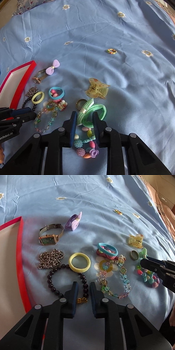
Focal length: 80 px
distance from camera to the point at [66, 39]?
14.6 in
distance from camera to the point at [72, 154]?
3.6 in
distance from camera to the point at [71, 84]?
7.3 in
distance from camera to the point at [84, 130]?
4.5 in
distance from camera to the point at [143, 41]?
10.7 in
